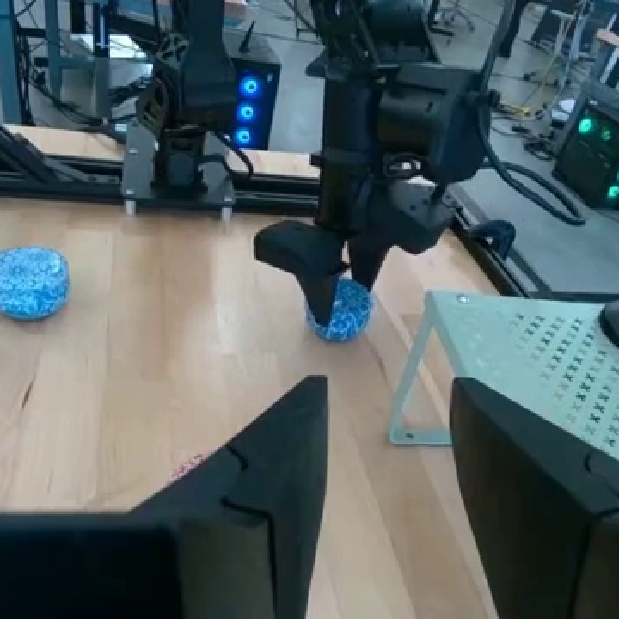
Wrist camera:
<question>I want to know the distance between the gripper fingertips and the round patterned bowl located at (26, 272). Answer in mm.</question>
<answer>432</answer>
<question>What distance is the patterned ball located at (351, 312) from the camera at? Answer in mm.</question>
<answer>507</answer>
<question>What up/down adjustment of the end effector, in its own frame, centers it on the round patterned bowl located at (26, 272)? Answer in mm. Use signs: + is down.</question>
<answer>+77</answer>
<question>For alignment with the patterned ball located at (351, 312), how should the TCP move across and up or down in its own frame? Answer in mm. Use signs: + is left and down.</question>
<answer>(+4, +128)</answer>
